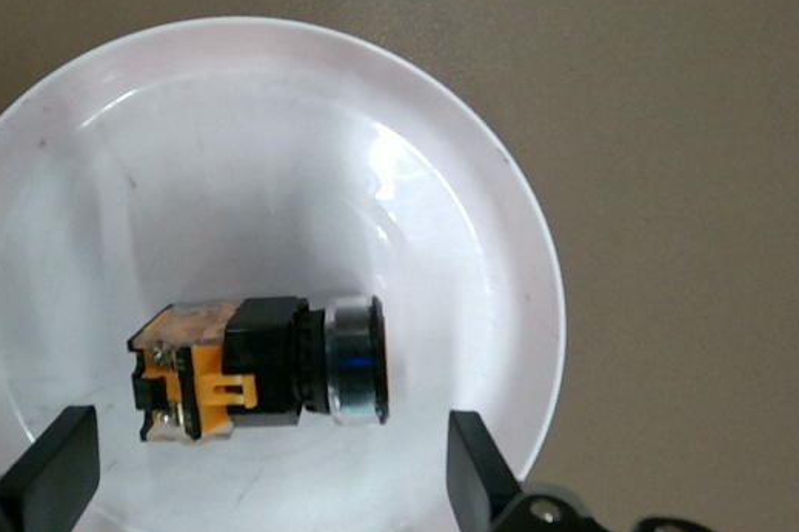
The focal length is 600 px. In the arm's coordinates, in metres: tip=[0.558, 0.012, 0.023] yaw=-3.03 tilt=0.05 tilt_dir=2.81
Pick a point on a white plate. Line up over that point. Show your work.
White plate: at (23, 191)
Going straight down, the gripper lands at: (278, 424)
Error right in the image ~ -0.073 m
Error up in the image ~ 0.064 m
Image right, in the arm's axes = (cos(yaw), sin(yaw)) = (cos(-3.03), sin(-3.03)) = (-0.994, -0.111)
Image up, in the arm's axes = (-sin(yaw), cos(yaw)) = (0.111, -0.994)
Move = error right * image right + error up * image up = -0.073 * (-0.994, -0.111) + 0.064 * (0.111, -0.994) = (0.080, -0.056) m
Target = tip + move = (0.558, 0.012) + (0.080, -0.056) = (0.638, -0.044) m
Distance to move = sqrt(0.080**2 + (-0.056)**2) = 0.098 m
Lined up already (within 0.02 m)? 0.098 >= 0.02, so no
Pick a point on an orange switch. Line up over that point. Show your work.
Orange switch: at (260, 368)
Going straight down, the gripper lands at: (278, 424)
Error right in the image ~ -0.004 m
Error up in the image ~ 0.020 m
Image right, in the arm's axes = (cos(yaw), sin(yaw)) = (cos(-3.03), sin(-3.03)) = (-0.994, -0.111)
Image up, in the arm's axes = (-sin(yaw), cos(yaw)) = (0.111, -0.994)
Move = error right * image right + error up * image up = -0.004 * (-0.994, -0.111) + 0.020 * (0.111, -0.994) = (0.006, -0.019) m
Target = tip + move = (0.558, 0.012) + (0.006, -0.019) = (0.564, -0.007) m
Distance to move = sqrt(0.006**2 + (-0.019)**2) = 0.01992 m
Lined up already (within 0.02 m)? 0.01992 < 0.02, so yes
